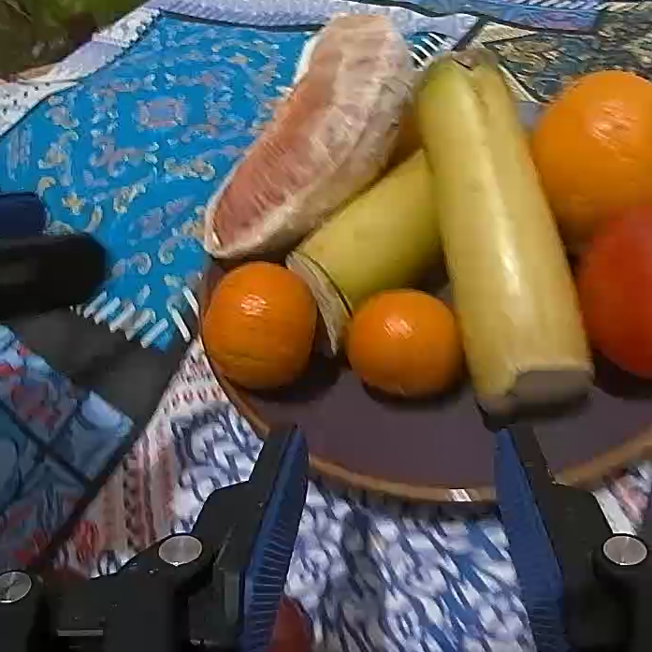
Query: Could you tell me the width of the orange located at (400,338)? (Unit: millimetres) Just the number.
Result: 33
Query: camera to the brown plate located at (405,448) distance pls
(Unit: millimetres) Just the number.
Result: 161
